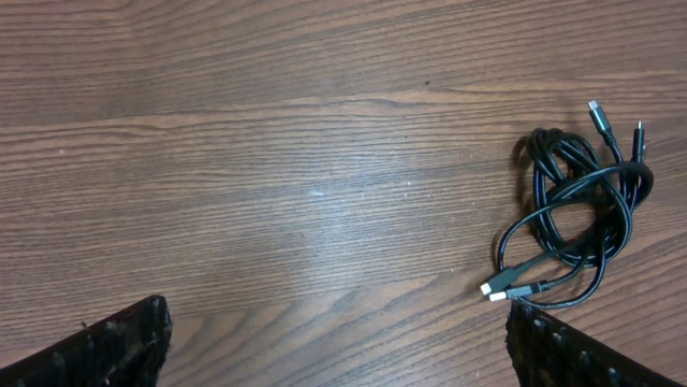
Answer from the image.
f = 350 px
Prompt: Can you tell how far pixel (578, 268) is from the camera (inches)?
Response: About 11.1 inches.

Prompt: I'd like the distance from the camera to pixel (132, 300). (Unit: inches)
Response: About 9.9 inches.

Prompt: What's the distance between pixel (66, 113) and pixel (613, 117) (inches)?
Response: About 19.4 inches.

Prompt: What's the distance from my viewpoint to pixel (613, 117) (inches)?
Response: About 13.6 inches.

Prompt: Quick check: how far is pixel (578, 268) from pixel (494, 94) (inches)?
Response: About 6.7 inches.

Prompt: What's the depth to pixel (494, 94) (inches)?
Response: About 13.0 inches.

Prompt: If I'm looking through this camera, how far away is pixel (66, 113) (inches)?
Response: About 10.6 inches.

Prompt: depth of pixel (455, 99)
(Unit: inches)
Response: About 12.7 inches.

